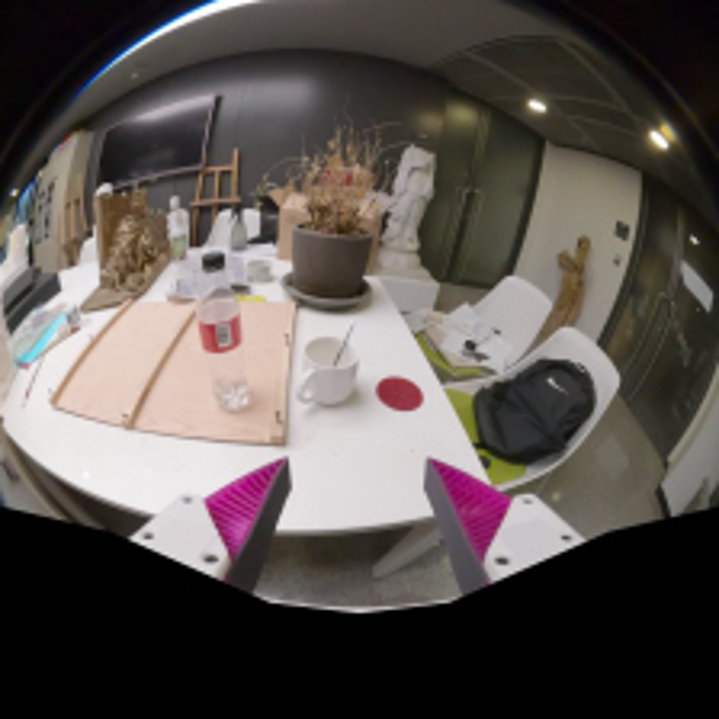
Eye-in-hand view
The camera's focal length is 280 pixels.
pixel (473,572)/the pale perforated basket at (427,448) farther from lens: not found
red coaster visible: yes
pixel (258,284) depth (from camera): 83.5 centimeters
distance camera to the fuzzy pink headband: not visible
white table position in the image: (322,457)
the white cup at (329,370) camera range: 41.2 centimeters
